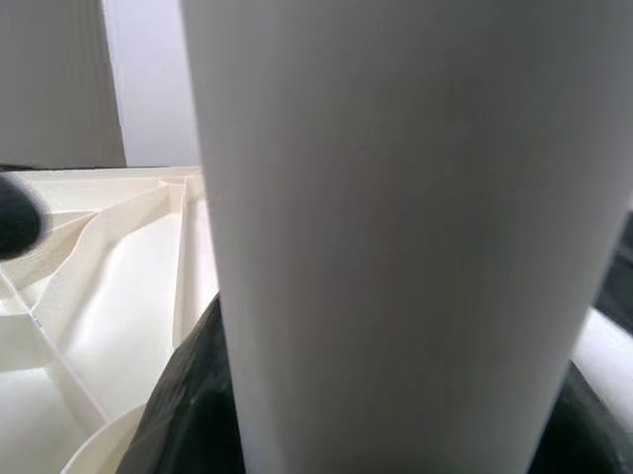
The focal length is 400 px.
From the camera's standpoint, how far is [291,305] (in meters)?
0.05

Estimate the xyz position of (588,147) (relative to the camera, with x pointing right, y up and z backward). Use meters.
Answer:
(0.032, 0.010, -0.046)

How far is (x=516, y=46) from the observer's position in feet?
0.13

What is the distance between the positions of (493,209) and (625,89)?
1.9 centimetres

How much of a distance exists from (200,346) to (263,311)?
0.01 m

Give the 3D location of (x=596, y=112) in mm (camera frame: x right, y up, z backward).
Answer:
(31, 13, -44)

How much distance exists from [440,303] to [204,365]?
0.04 metres

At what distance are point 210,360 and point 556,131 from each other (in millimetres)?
56

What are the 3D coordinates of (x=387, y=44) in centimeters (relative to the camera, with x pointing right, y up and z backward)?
(0.7, 1.9, -4.0)

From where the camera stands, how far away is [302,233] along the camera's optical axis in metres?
0.05

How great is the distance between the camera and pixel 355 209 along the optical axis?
46mm

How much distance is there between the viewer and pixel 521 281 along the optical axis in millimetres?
51

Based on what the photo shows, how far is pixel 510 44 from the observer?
40 mm

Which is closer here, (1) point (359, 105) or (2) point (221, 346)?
(1) point (359, 105)

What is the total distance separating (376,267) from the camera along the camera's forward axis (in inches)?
1.91

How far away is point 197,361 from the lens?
61mm

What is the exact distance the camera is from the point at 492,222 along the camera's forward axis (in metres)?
0.05

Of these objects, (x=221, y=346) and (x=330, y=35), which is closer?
(x=330, y=35)

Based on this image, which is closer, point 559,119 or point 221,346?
point 559,119

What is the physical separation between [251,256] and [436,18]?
1.41 inches
